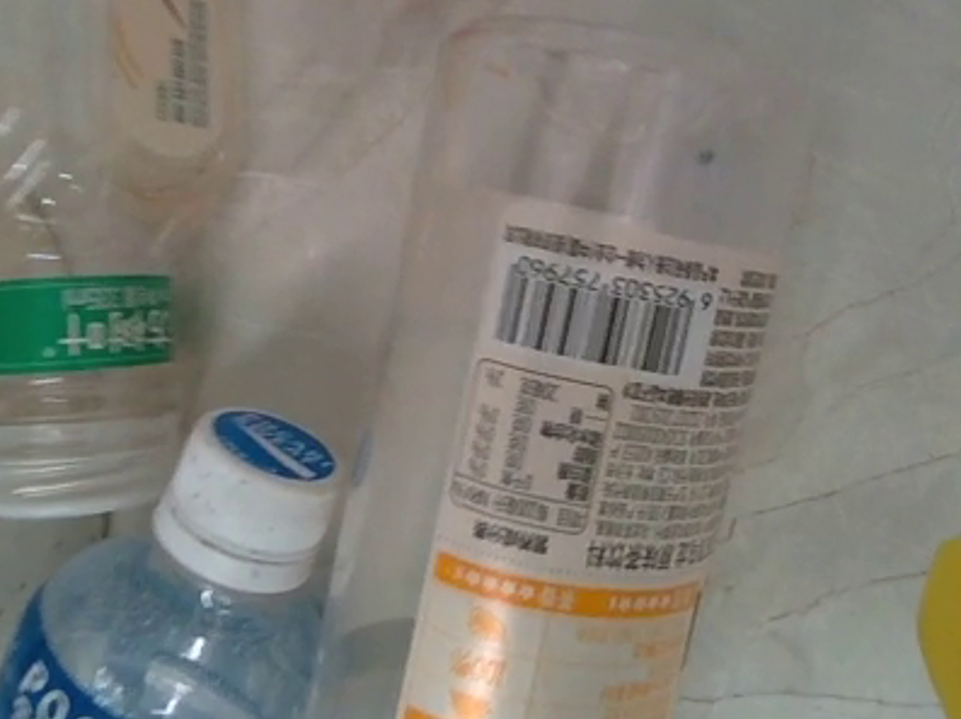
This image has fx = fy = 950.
The white-capped bottle at (129, 715) — how much sideways and how much up or down to line up? Report lengths in metres. A rough figure will do. -> left: 0.05 m, down: 0.07 m
Relative move from jaws to the barcode at (608, 323)? Report lengths in metres. A rough figure will do. -> right: 0.02 m, up: 0.01 m, forward: 0.04 m
how far ahead of the gripper tips is the white-capped bottle at (129, 715) along its axis
Report lengths in metres. A rough figure will do. -> approximately 0.03 m
